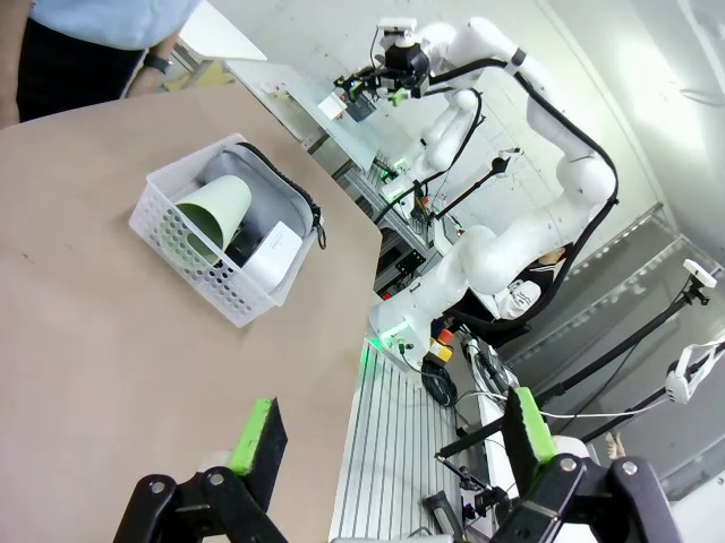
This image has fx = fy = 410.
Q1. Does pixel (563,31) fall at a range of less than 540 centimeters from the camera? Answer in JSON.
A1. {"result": true}

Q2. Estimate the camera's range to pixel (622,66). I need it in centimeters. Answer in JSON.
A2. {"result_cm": 222.9}

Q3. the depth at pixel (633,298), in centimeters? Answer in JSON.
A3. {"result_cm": 298.9}

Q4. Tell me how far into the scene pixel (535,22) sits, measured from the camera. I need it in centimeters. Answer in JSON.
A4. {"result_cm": 253.0}

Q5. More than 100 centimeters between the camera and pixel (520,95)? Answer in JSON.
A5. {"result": true}

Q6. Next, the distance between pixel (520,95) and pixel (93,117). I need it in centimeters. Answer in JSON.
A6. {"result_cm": 311.5}

